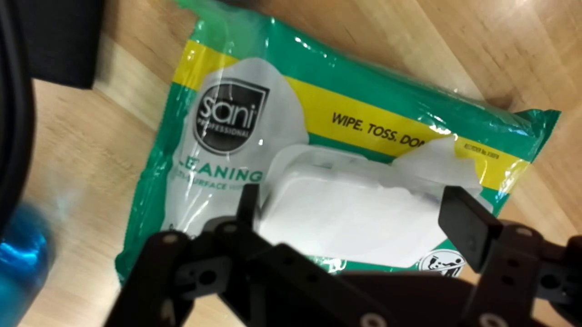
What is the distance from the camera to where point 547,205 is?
27.6 centimetres

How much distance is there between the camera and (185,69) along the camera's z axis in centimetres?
15.5

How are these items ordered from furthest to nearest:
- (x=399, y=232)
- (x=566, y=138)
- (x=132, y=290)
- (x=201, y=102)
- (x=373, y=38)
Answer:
(x=566, y=138) → (x=373, y=38) → (x=399, y=232) → (x=201, y=102) → (x=132, y=290)

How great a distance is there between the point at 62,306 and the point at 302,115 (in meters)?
0.23

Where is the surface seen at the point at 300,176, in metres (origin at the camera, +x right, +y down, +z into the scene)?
(0.004, 0.006, 0.146)

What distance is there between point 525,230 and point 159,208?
0.16 m

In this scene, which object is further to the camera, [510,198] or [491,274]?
[510,198]

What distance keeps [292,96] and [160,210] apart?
88 millimetres

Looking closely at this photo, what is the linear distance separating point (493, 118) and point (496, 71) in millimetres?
53

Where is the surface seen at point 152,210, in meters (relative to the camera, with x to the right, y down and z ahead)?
(-0.072, 0.024, 0.171)

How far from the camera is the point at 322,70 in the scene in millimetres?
150

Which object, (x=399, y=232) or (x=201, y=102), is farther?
(x=399, y=232)

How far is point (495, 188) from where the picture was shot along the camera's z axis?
196mm

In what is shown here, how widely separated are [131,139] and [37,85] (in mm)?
52

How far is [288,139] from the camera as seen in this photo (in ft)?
0.51

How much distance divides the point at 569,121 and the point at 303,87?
22.0cm

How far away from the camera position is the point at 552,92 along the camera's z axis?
233 millimetres

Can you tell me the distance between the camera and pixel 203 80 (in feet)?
0.48

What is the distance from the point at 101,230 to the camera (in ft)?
0.72

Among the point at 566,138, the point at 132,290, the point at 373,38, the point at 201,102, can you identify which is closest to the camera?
the point at 132,290

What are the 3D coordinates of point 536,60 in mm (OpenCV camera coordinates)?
(162, -68, 221)

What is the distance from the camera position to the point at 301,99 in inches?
5.99

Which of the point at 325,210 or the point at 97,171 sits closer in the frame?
the point at 325,210
